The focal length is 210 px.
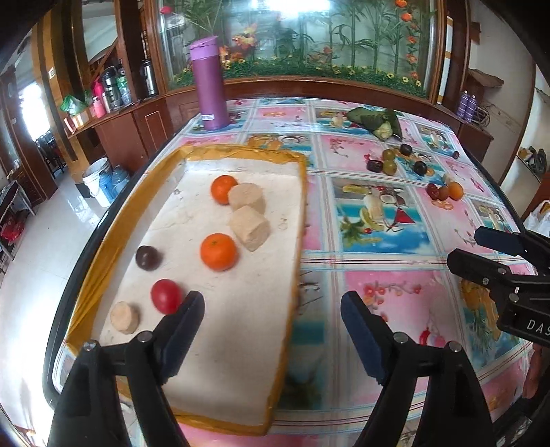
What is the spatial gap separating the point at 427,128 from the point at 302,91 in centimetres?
85.1

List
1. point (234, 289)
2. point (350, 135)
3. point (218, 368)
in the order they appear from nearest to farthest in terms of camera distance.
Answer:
point (218, 368) < point (234, 289) < point (350, 135)

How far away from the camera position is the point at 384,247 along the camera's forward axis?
0.676 ft

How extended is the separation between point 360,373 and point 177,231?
23.3cm

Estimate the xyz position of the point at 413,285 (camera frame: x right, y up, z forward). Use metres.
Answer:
(0.143, -0.049, 0.175)

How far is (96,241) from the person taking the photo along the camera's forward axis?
0.22 m

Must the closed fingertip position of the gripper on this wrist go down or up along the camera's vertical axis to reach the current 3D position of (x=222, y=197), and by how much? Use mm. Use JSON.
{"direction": "up", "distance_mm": 80}

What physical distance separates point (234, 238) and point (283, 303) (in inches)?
3.43

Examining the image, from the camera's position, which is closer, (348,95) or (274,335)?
(274,335)

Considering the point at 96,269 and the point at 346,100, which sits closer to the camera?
the point at 96,269

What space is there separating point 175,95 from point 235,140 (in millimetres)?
1115

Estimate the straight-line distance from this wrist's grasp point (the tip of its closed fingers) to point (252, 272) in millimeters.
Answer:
65

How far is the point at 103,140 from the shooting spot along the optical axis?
1.08 meters

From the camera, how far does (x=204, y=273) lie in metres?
0.19

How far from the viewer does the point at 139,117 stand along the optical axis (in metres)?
1.00

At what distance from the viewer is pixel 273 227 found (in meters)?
0.23

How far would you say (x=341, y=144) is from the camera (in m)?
0.35

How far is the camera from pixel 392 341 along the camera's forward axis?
67 mm

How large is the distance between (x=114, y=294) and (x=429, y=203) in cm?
42.5

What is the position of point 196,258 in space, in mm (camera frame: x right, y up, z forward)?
(-76, -22, 205)

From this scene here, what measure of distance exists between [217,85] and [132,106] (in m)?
1.15

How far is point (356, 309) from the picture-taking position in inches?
3.60

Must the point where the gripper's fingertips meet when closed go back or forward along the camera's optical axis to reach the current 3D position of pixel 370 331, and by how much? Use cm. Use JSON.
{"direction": "back", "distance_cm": 5.6}

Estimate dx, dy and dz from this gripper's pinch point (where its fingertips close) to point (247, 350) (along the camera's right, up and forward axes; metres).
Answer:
(-0.019, -0.054, 0.018)

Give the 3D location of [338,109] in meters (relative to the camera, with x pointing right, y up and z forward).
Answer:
(0.169, 0.323, 0.448)

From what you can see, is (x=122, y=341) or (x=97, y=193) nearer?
(x=122, y=341)

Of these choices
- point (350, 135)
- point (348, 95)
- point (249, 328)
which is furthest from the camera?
point (348, 95)
